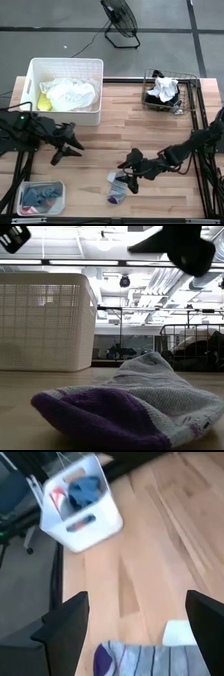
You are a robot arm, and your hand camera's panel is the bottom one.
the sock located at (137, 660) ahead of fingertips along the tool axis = 8.5 centimeters
